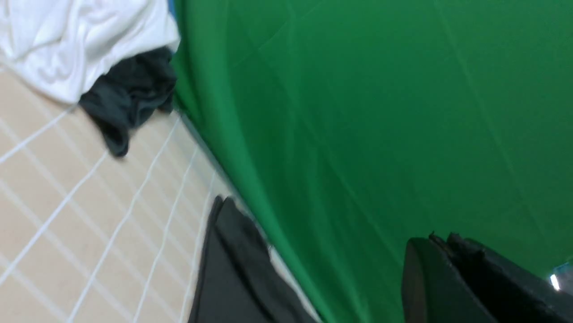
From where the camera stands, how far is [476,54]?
584 mm

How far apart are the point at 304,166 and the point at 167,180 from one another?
223mm

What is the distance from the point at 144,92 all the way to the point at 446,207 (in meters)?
0.499

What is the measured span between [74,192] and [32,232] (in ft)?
0.232

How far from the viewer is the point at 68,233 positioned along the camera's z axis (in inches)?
12.97

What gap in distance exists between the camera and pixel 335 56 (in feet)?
1.953

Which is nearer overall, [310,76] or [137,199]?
[137,199]

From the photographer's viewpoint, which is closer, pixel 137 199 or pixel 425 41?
pixel 137 199

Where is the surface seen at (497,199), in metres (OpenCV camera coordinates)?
(0.344, 0.054, 0.665)

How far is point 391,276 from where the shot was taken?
732mm

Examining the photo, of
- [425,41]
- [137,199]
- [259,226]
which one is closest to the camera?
[137,199]

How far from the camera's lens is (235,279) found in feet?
1.824

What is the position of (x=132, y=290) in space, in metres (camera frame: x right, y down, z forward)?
(-0.138, 0.109, 0.361)

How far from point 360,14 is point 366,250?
394mm

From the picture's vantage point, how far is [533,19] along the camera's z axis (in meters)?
0.564

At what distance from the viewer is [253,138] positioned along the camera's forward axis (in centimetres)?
64.6

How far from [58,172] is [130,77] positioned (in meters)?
0.163

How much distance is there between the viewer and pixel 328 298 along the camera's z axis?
2.488ft

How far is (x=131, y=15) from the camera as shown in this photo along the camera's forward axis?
0.477m

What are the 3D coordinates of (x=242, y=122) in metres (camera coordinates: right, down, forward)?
(-0.071, -0.070, 0.637)

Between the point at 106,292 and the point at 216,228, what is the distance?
0.865ft

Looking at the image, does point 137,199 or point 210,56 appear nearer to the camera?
point 137,199

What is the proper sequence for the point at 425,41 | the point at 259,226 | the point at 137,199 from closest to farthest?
the point at 137,199, the point at 425,41, the point at 259,226
